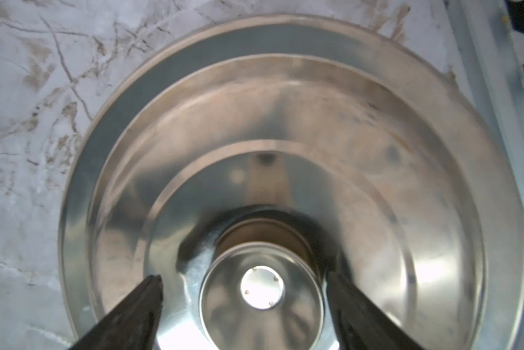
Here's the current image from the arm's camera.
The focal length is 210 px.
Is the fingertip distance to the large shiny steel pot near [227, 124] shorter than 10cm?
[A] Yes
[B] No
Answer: [A] Yes
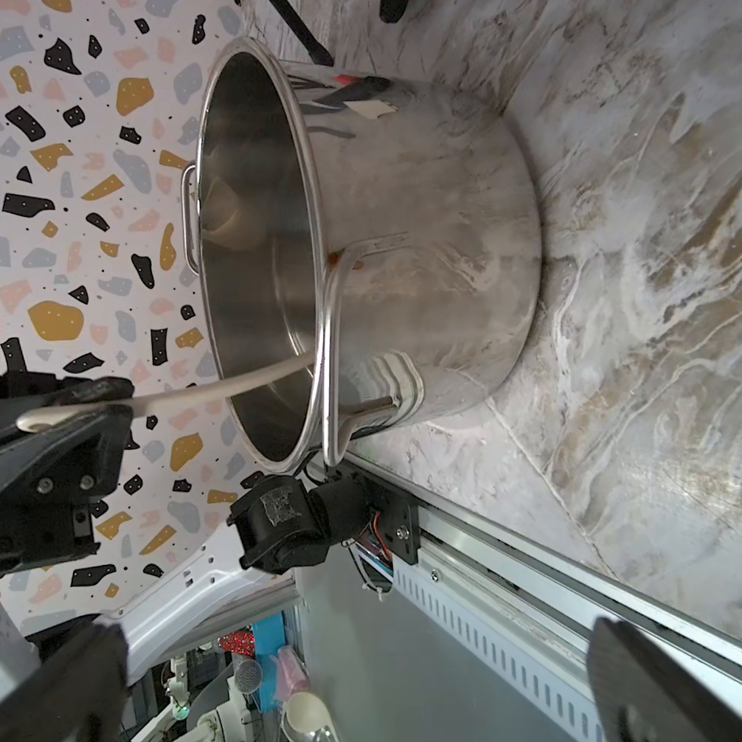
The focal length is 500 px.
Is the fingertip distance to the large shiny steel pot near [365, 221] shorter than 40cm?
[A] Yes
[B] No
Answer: [A] Yes
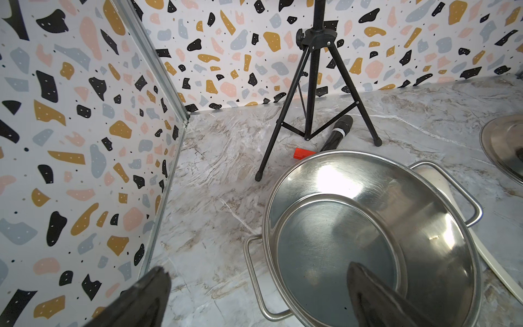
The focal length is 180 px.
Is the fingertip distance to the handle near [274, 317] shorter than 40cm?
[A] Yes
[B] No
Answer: [A] Yes
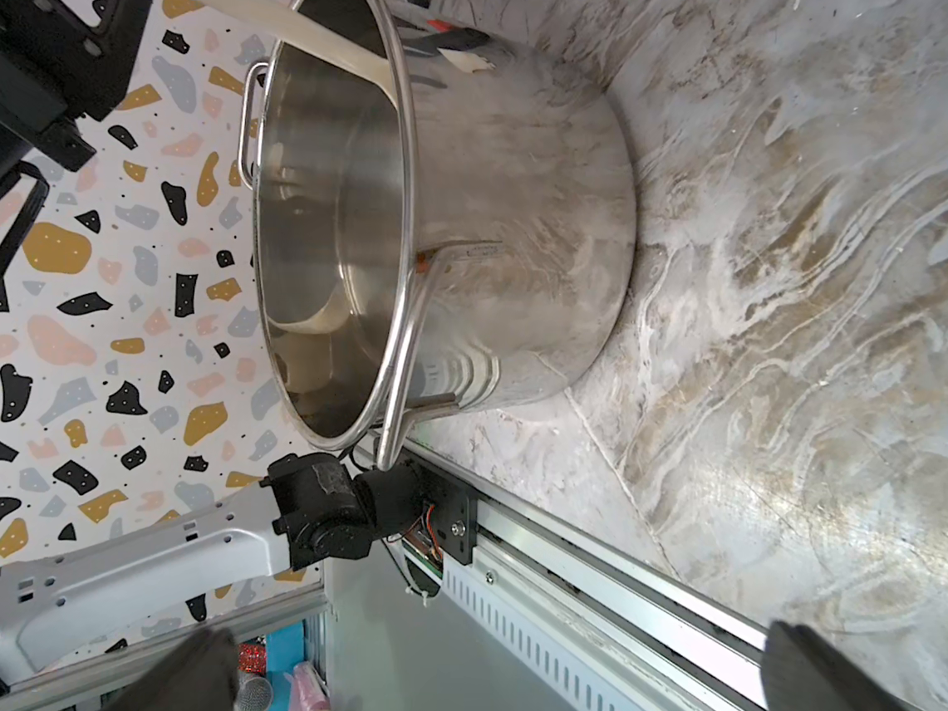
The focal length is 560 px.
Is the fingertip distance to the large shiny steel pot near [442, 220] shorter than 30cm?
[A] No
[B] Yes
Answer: [B] Yes
